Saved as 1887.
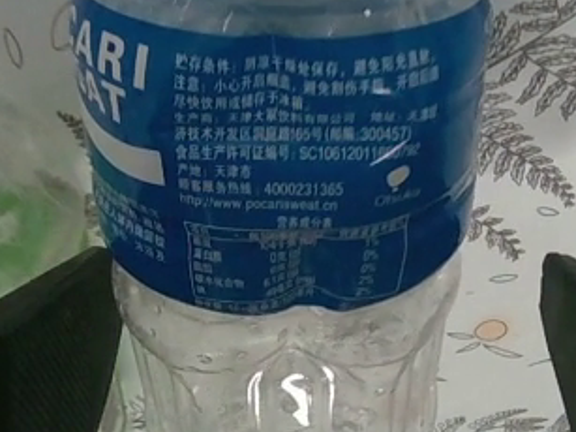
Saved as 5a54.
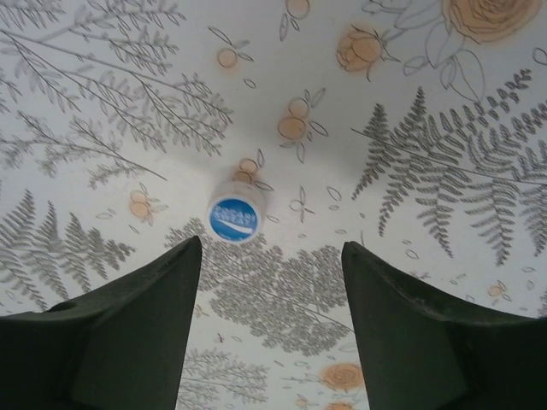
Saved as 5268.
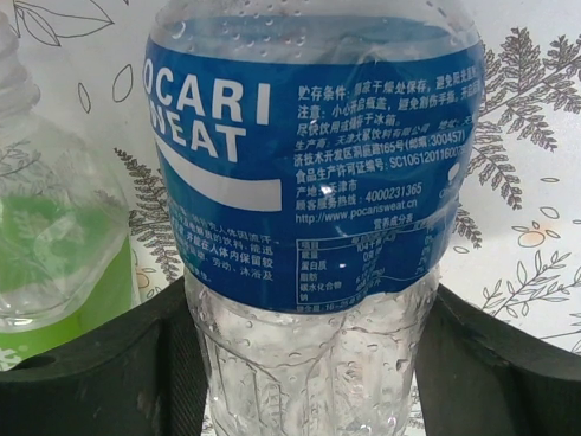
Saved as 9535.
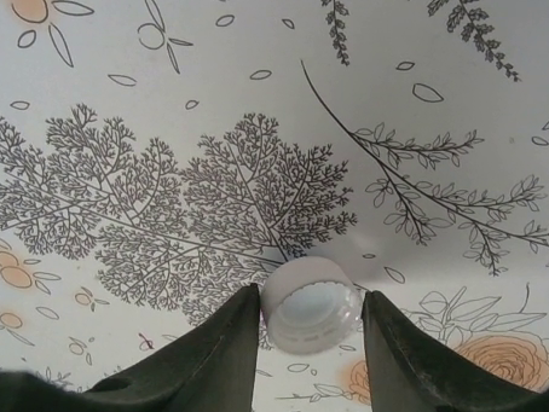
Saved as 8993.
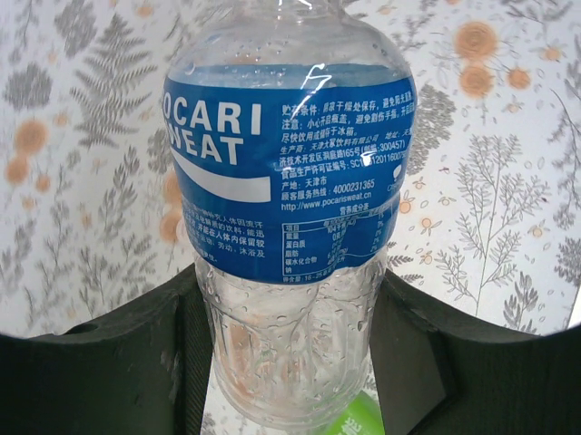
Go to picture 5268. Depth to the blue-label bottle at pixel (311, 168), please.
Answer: 7 centimeters
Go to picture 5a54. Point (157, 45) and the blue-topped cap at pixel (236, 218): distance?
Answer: 9 centimeters
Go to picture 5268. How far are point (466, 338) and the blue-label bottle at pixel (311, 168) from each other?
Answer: 4 centimeters
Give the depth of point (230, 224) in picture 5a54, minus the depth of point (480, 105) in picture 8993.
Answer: -17 centimeters
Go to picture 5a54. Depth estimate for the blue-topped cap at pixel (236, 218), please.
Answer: 17 centimeters
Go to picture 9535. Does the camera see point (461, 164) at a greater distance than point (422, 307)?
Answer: no
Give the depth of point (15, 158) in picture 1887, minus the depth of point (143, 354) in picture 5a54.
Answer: 9 centimeters
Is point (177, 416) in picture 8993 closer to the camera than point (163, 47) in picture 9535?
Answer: yes
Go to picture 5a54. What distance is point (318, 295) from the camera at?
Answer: 21 centimeters
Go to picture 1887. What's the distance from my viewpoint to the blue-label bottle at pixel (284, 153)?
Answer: 9 centimeters
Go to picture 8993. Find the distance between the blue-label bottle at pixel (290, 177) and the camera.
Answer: 7 centimeters
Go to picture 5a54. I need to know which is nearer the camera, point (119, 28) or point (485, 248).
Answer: point (119, 28)
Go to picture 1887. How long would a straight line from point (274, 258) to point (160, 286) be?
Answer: 2 centimeters
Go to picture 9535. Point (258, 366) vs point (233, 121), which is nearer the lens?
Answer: point (233, 121)
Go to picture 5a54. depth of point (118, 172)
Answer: 18 centimeters
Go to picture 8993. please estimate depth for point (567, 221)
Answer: 32 centimeters
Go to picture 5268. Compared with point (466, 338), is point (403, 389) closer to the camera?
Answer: no
